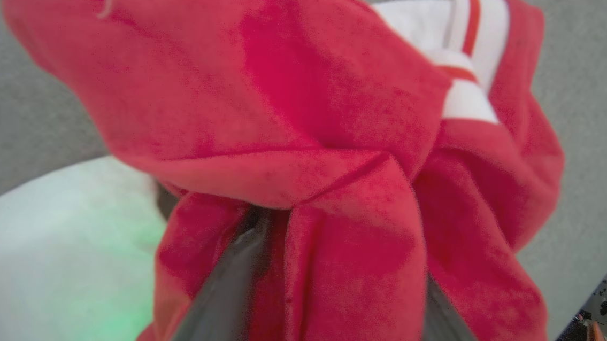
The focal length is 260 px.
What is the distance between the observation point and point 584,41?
125 mm

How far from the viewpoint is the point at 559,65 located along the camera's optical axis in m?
0.123

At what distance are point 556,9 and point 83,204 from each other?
0.243 metres

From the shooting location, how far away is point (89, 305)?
0.346 ft

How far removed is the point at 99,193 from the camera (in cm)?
10.4

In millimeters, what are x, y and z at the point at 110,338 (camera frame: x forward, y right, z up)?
(106, -75, -66)

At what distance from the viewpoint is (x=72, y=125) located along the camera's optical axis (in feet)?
0.341

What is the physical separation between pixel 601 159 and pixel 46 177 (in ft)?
0.899

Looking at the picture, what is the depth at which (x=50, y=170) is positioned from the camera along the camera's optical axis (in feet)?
0.339

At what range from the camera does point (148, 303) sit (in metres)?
0.107

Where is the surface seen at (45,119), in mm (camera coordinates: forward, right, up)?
(103, -102, 20)

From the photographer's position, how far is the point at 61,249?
0.340ft

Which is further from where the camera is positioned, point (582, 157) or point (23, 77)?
point (582, 157)

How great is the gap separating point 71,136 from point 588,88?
0.250m

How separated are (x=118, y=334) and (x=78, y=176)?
64 mm

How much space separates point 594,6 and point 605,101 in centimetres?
5.6

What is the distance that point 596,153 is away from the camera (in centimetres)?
13.5

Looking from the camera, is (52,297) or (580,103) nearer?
(52,297)

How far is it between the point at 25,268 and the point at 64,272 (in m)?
0.016

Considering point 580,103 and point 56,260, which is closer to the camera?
point 56,260

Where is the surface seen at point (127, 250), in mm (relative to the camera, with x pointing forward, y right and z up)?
(105, -68, -31)
